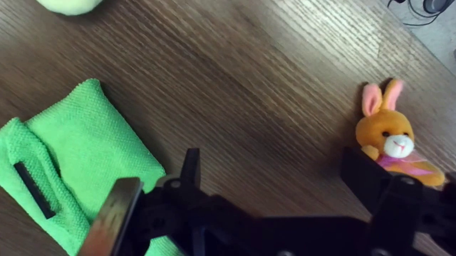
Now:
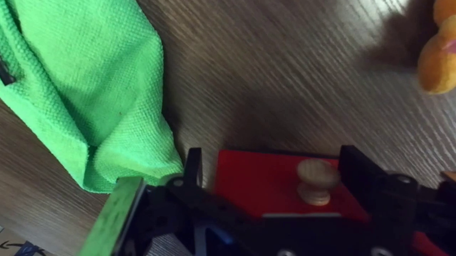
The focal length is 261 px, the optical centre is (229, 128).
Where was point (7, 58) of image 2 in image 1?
[49, 198]
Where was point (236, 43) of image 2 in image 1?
[221, 165]
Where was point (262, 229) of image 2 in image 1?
on the gripper
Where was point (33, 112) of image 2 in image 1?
[66, 235]
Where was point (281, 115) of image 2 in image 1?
[262, 211]
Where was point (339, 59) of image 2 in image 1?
[299, 169]
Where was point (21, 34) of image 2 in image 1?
[61, 179]
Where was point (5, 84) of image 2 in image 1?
[47, 218]
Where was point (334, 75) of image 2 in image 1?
[298, 179]
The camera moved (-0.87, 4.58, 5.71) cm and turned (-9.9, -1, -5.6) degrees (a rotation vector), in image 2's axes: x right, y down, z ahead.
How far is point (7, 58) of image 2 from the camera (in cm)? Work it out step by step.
Match in image 1: (49, 198)
Lens distortion: small
Corrected for the turn = (49, 198) rotated by (9.9, 1, 5.6) degrees = (56, 134)
Parallax in y = 134 - 58 = 76 px
Pixels from centre = 134 - 128 = 6 px
Depth = (focal length * move down - pixels from centre * move ahead) / parallax = (261 * 4.58 - 6 * 5.71) / 76 = (1195.38 - 34.26) / 76 = 1161.12 / 76 = 15.3 cm
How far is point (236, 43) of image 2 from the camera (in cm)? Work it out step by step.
Match in image 1: (221, 165)
Lens distortion: small
Corrected for the turn = (221, 165) rotated by (9.9, 1, 5.6) degrees = (224, 119)
Parallax in y = 119 - 43 = 76 px
Pixels from centre = 119 - 128 = -9 px
Depth = (focal length * move down - pixels from centre * move ahead) / parallax = (261 * 4.58 - (-9) * 5.71) / 76 = (1195.38 - (-51.39)) / 76 = 1246.77 / 76 = 16.4 cm
